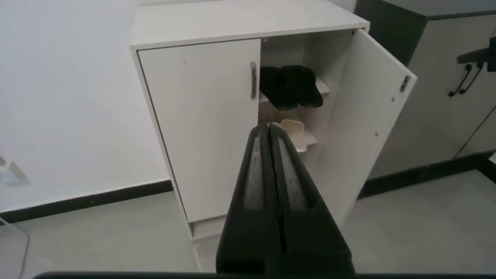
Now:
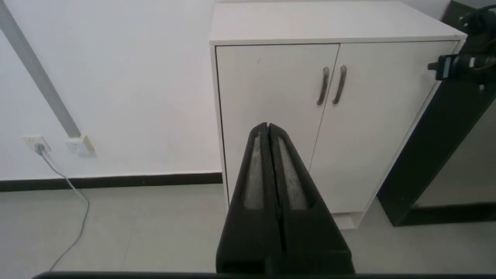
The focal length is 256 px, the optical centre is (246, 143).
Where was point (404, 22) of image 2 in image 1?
[318, 14]
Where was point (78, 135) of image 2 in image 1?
[2, 163]
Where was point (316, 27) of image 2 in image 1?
[238, 24]
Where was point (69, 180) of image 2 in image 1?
[0, 216]
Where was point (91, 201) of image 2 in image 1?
[31, 234]
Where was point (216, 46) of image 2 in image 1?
[138, 51]
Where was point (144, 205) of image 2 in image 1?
[95, 227]
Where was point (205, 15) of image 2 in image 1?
[129, 21]
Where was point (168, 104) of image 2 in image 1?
[104, 116]
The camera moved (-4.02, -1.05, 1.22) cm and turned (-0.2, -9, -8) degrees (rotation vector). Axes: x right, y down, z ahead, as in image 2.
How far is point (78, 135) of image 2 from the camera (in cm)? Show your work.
In image 1: (2, 163)
Lens distortion: small
Corrected for the turn = (2, 163) rotated by (0.2, 9, 8) degrees = (69, 132)
Parallax in x = 69 - 78 = -9 px, too small to triangulate
Depth ≈ 92.1 cm
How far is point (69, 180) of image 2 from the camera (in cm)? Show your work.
In image 1: (0, 216)
Lens distortion: small
Corrected for the turn = (0, 216) rotated by (0.2, 9, 8) degrees = (61, 178)
Parallax in x = 61 - 69 = -8 px, too small to triangulate
Depth ≈ 107.6 cm
